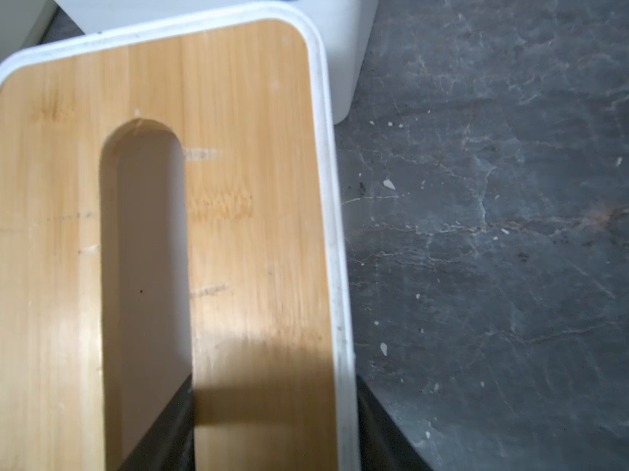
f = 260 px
Measured from the camera, the closer of point (339, 374) and point (523, 285) is point (339, 374).
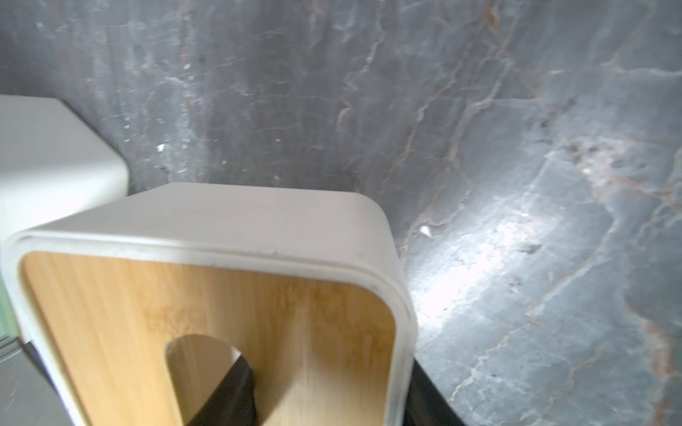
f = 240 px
Measured from the camera, the closer of point (302, 366) and point (231, 174) is point (302, 366).
